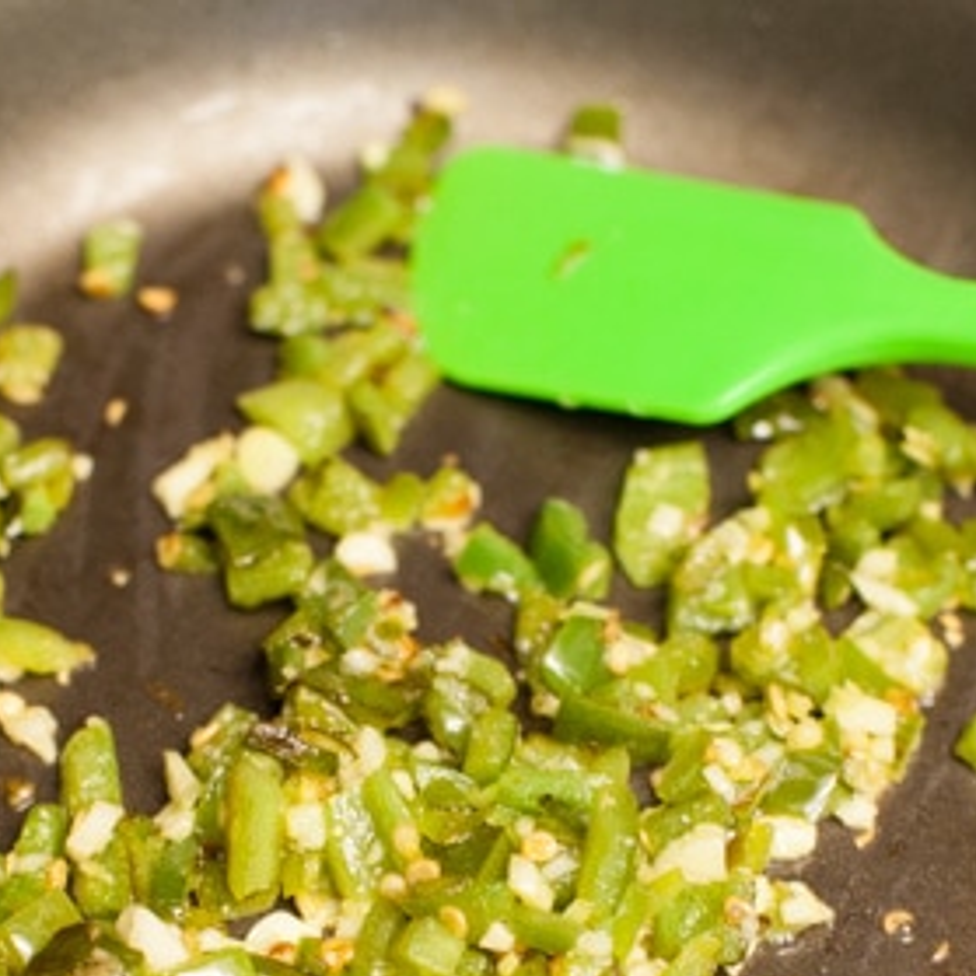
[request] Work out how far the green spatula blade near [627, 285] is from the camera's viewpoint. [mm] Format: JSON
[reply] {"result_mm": 415}
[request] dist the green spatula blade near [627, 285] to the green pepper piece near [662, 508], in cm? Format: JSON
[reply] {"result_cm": 3.0}
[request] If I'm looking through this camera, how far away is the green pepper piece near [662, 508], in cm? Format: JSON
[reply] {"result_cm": 40.6}
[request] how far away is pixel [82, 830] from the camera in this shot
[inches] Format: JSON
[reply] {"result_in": 14.8}
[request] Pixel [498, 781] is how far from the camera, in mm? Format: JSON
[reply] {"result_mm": 375}
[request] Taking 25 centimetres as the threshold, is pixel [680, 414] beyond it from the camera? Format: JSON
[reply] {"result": true}
